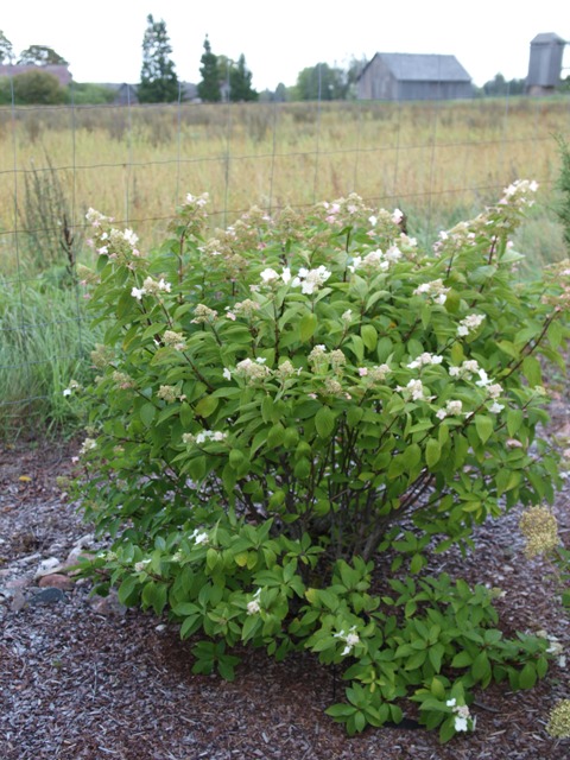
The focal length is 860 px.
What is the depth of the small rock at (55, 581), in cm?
313.5
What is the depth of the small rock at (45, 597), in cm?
305.5
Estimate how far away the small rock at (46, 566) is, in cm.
325.6
